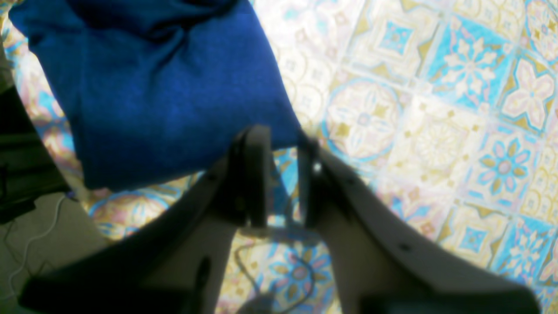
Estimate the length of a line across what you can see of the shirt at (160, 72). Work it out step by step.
Actual span ≈ 17.4 cm
Edges: (58, 101), (268, 43)
Span in pixels = √((268 - 58)² + (101 - 43)²) = 218 px
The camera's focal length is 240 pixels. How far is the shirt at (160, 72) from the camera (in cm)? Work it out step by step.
Depth = focal length × actual span / span in pixels = 240 × 17.4 / 218 = 19.2 cm
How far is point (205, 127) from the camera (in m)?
0.196
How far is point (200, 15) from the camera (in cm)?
20.2
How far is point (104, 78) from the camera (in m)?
0.180
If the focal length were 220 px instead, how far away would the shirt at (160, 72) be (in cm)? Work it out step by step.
Depth = focal length × actual span / span in pixels = 220 × 17.4 / 218 = 17.6 cm
